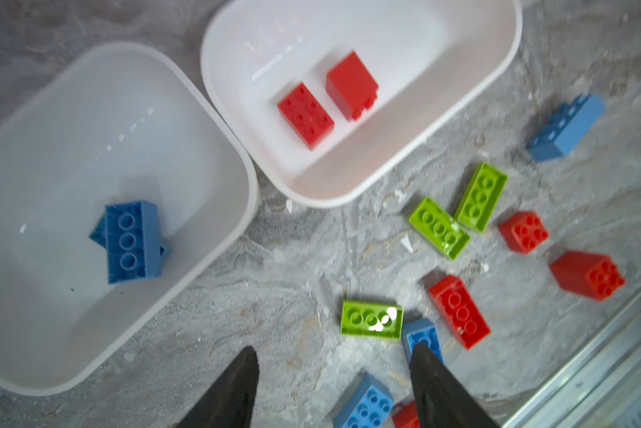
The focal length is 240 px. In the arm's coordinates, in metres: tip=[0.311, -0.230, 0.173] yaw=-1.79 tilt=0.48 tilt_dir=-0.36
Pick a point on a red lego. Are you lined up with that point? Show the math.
Red lego: pixel (458, 309)
Spot straight below the gripper: (323, 270)
Offset right in the picture ≈ 0.136 m
Offset up in the picture ≈ -0.036 m
Picture right, in the arm's axes = (cos(yaw), sin(yaw)) = (cos(-1.79), sin(-1.79)) = (-0.217, -0.976)
Picture up, in the arm's axes = (-sin(yaw), cos(yaw)) = (0.976, -0.217)
Move = offset right * picture right + offset up * picture up = 0.136 * (-0.217, -0.976) + (-0.036) * (0.976, -0.217) = (-0.065, -0.125) m
Target = tip + move = (0.311, -0.230) + (-0.065, -0.125) = (0.246, -0.355) m
Length of the move = sqrt((-0.065)^2 + (-0.125)^2) = 0.141 m
Lined up (within 0.02 m)? 0.141 >= 0.02, so no
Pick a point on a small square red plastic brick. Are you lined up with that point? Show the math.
Small square red plastic brick: pixel (306, 116)
Spot straight below the gripper: (323, 270)
Offset right in the picture ≈ -0.017 m
Offset up in the picture ≈ 0.140 m
Picture right, in the arm's axes = (cos(yaw), sin(yaw)) = (cos(-1.79), sin(-1.79)) = (-0.217, -0.976)
Picture up, in the arm's axes = (-sin(yaw), cos(yaw)) = (0.976, -0.217)
Move = offset right * picture right + offset up * picture up = -0.017 * (-0.217, -0.976) + 0.140 * (0.976, -0.217) = (0.140, -0.014) m
Target = tip + move = (0.311, -0.230) + (0.140, -0.014) = (0.451, -0.244) m
Length of the move = sqrt(0.140^2 + (-0.014)^2) = 0.141 m
Lined up (within 0.02 m)? 0.141 >= 0.02, so no
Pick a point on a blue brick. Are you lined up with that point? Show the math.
Blue brick: pixel (569, 123)
Spot straight below the gripper: (323, 270)
Offset right in the picture ≈ 0.242 m
Offset up in the picture ≈ 0.137 m
Picture right, in the arm's axes = (cos(yaw), sin(yaw)) = (cos(-1.79), sin(-1.79)) = (-0.217, -0.976)
Picture up, in the arm's axes = (-sin(yaw), cos(yaw)) = (0.976, -0.217)
Move = offset right * picture right + offset up * picture up = 0.242 * (-0.217, -0.976) + 0.137 * (0.976, -0.217) = (0.081, -0.266) m
Target = tip + move = (0.311, -0.230) + (0.081, -0.266) = (0.392, -0.496) m
Length of the move = sqrt(0.081^2 + (-0.266)^2) = 0.278 m
Lined up (within 0.02 m)? 0.278 >= 0.02, so no
